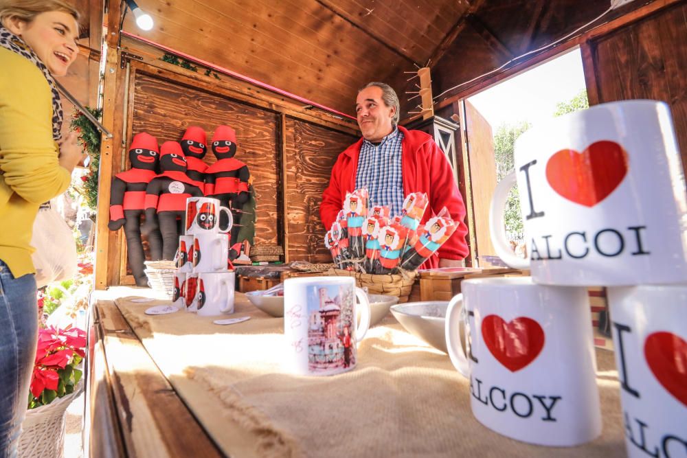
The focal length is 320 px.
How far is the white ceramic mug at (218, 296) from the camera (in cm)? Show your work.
Opposite edges: (215, 272), (215, 316)
True span ~ 10.3 cm
Apparent span = 316 - 272 = 44 px
Depth = focal length * true span / apparent span = 320 * 10.3 / 44 = 74.9 cm
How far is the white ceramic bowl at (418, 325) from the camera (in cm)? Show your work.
Opposite edges: (390, 310), (446, 310)
True span ~ 7.7 cm
Apparent span = 446 - 390 = 56 px
Depth = focal length * true span / apparent span = 320 * 7.7 / 56 = 44.0 cm
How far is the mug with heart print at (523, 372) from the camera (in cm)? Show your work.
Opposite edges: (525, 276), (525, 442)
True span ~ 12.7 cm
Apparent span = 442 - 276 = 166 px
Depth = focal length * true span / apparent span = 320 * 12.7 / 166 = 24.5 cm
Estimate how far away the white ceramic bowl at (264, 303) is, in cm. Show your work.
Opposite edges: (245, 295), (283, 305)
True span ~ 8.4 cm
Apparent span = sqrt((283 - 245)**2 + (305 - 295)**2) = 39 px
Depth = focal length * true span / apparent span = 320 * 8.4 / 39 = 68.9 cm
